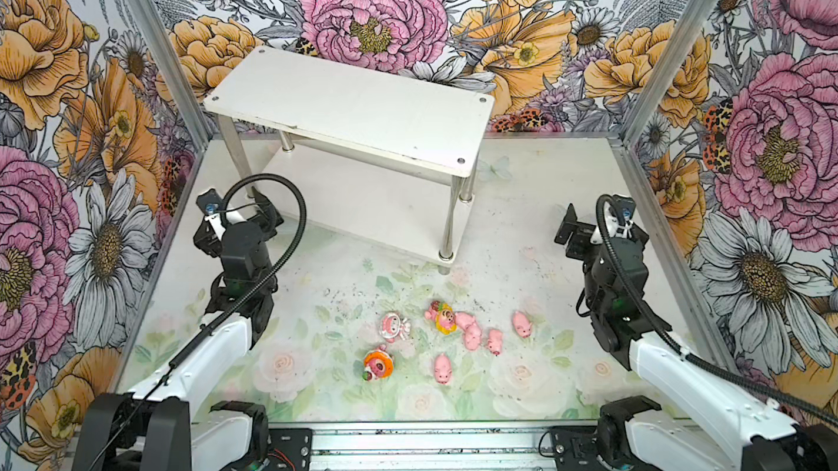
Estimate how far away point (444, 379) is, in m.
0.821
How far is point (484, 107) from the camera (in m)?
0.804
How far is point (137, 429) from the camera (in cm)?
45.3
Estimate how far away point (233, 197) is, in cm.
67.9
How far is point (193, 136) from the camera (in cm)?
121.4
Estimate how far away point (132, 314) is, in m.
0.940
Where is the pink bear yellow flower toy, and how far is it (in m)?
(444, 314), 0.876 m
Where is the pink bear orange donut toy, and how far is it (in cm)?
(378, 363), 80.8 cm
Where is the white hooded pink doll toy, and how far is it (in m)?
(392, 327), 0.855 m
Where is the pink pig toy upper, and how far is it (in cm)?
(468, 321), 88.4 cm
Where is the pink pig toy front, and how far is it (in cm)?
(443, 365), 82.6 cm
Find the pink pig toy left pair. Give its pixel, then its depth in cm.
(471, 334), 85.2 cm
